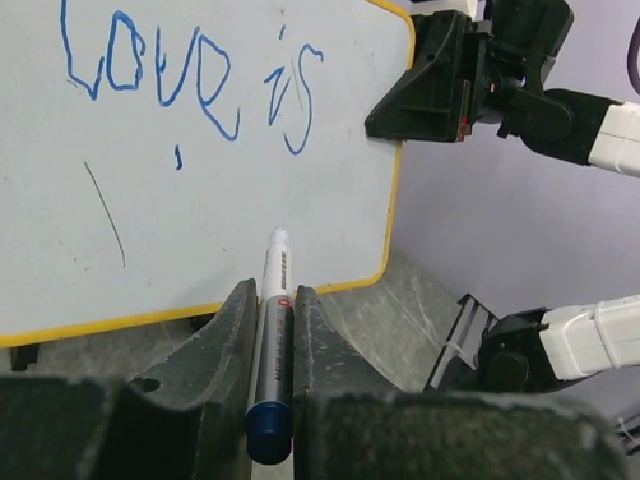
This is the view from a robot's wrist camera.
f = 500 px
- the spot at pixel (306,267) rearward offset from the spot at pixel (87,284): 0.113 metres.
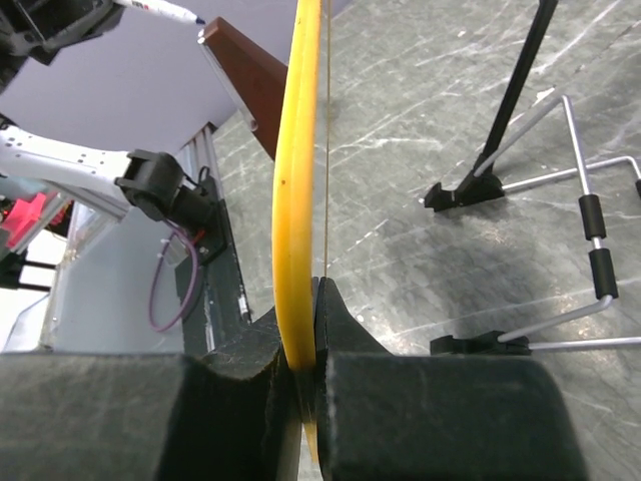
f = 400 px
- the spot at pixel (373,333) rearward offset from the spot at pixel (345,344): 0.305 metres.
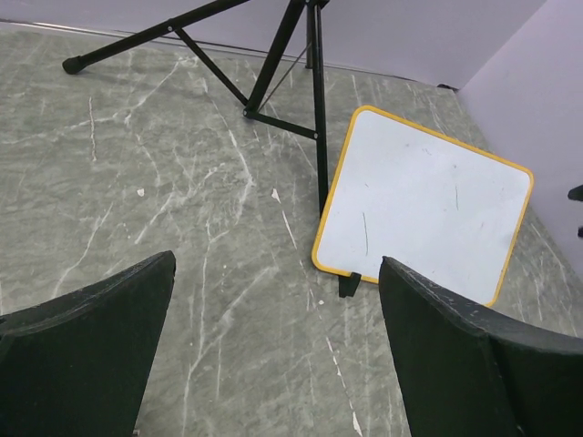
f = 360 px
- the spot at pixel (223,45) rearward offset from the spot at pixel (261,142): 0.100 metres.
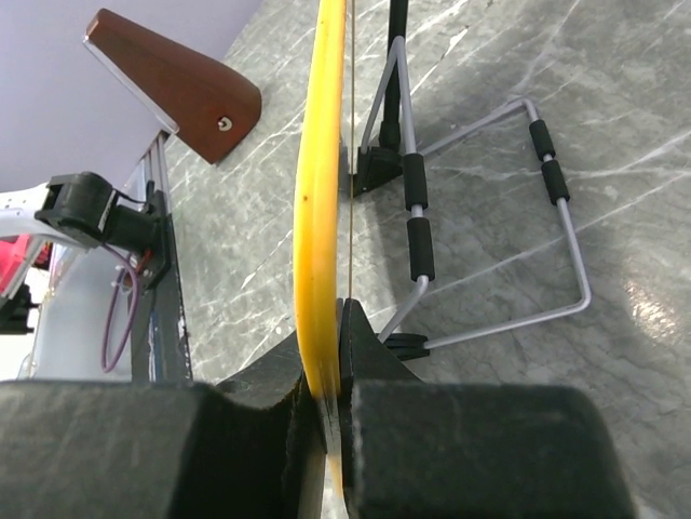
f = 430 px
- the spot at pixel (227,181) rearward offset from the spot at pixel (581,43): 0.292 metres.
